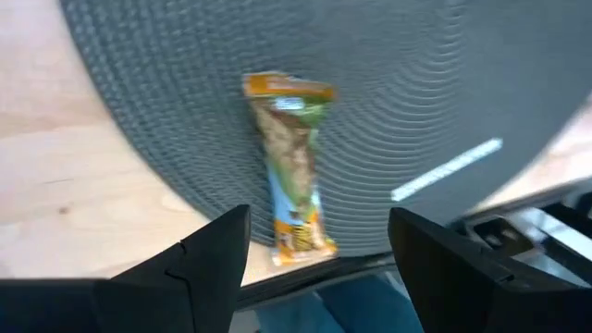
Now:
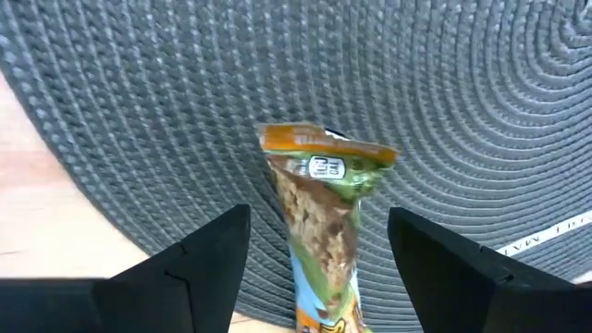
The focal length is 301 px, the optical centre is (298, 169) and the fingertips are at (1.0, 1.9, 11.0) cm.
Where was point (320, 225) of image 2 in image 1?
[288, 142]
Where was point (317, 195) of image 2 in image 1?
[284, 121]
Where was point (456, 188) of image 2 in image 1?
[382, 126]
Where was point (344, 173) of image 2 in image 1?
[302, 106]
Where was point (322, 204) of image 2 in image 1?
[289, 128]
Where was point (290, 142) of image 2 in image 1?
[265, 88]
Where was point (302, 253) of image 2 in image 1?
[276, 166]
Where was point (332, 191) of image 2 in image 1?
[294, 118]
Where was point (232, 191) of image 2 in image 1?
[225, 128]
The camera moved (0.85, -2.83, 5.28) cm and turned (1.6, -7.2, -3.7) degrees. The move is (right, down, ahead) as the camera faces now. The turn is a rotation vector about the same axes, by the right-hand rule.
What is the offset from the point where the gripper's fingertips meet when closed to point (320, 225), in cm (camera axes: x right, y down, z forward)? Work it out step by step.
Match in image 1: (288, 142)
Lens distortion: small
With the camera's turn undone = (288, 142) rotated by (-1.6, 7.2, 3.7) degrees = (327, 151)
Parallax in y = 151 - 225 = -74 px
Pixels from centre = 151 - 169 = -18 px
Depth = (focal length · move down - pixels from centre · move ahead) / parallax = (301 · (-2.83) - (-18) · 5.28) / (-74) = (-851.83 - (-95.04)) / (-74) = -756.79 / (-74) = 10.2 cm
Right of the camera = (x - centre x) · depth / focal length = (320 - 298) · 10.2 / 301 = 0.7 cm
Down from the camera = (y - centre y) · depth / focal length = (225 - 169) · 10.2 / 301 = 1.9 cm
Offset = (right, down, depth) - fingertips = (0.7, 1.9, 10.2) - (1.0, 1.9, 11.0) = (-0.3, 0.0, -0.8) cm
Between the fingers? yes
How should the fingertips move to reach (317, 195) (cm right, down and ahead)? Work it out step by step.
Match in image 1: (284, 121)
Lens distortion: small
With the camera's turn undone = (284, 121) rotated by (-1.6, 7.2, 3.7) degrees = (325, 130)
Parallax in y = 130 - 195 = -65 px
Pixels from centre = 130 - 169 = -39 px
Depth = (focal length · move down - pixels from centre · move ahead) / parallax = (301 · (-2.83) - (-39) · 5.28) / (-65) = (-851.83 - (-205.92)) / (-65) = -645.91 / (-65) = 9.9 cm
Right of the camera = (x - centre x) · depth / focal length = (317 - 298) · 9.9 / 301 = 0.6 cm
Down from the camera = (y - centre y) · depth / focal length = (195 - 169) · 9.9 / 301 = 0.9 cm
Offset = (right, down, depth) - fingertips = (0.6, 0.9, 9.9) - (1.0, 1.9, 11.0) = (-0.4, -1.0, -1.1) cm
Between the fingers? maybe
